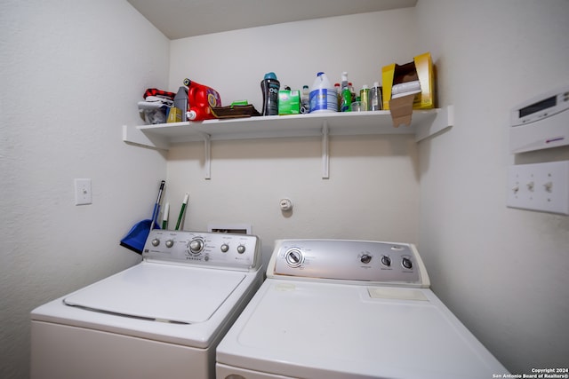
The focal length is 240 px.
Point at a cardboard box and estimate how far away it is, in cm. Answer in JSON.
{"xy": [405, 76], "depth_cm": 112.1}
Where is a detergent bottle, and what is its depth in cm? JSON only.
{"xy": [201, 100], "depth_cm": 128.6}
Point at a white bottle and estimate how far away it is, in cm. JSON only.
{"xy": [323, 95], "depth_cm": 116.6}
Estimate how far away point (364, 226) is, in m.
1.36
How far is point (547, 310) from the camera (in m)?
0.62
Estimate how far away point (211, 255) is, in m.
1.15
